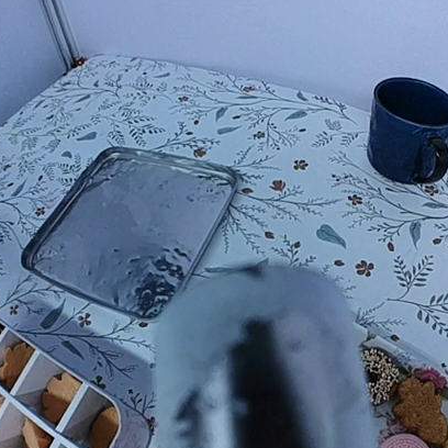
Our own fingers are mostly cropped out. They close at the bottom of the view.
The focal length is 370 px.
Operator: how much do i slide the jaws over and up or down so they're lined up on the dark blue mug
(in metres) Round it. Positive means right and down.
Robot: +0.18, -0.07
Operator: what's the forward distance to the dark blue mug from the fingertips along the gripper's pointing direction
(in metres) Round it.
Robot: 0.33
